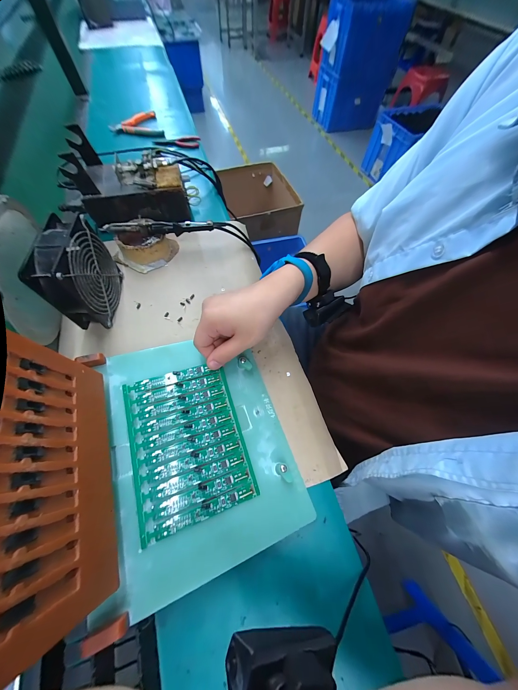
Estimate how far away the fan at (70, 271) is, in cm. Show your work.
Edge pixels: (36, 239), (118, 305)
Real span across the view ≈ 15.5 cm
Span in pixels = √((118 − 36)² + (305 − 239)²) = 105 px
Focal length ≈ 230 px
Depth = focal length × real span ÷ span in pixels = 230 × 15.5 ÷ 105 = 34.0 cm
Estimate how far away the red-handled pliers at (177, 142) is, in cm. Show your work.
Edge pixels: (154, 142), (199, 142)
Real span across the view ≈ 12.7 cm
Span in pixels = 199 − 154 = 45 px
Depth = focal length × real span ÷ span in pixels = 230 × 12.7 ÷ 45 = 64.9 cm
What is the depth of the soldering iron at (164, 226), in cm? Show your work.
Edge pixels: (105, 225), (212, 230)
Real span across the view ≈ 18.7 cm
Span in pixels = √((212 − 105)² + (230 − 225)²) = 107 px
Depth = focal length × real span ÷ span in pixels = 230 × 18.7 ÷ 107 = 40.2 cm
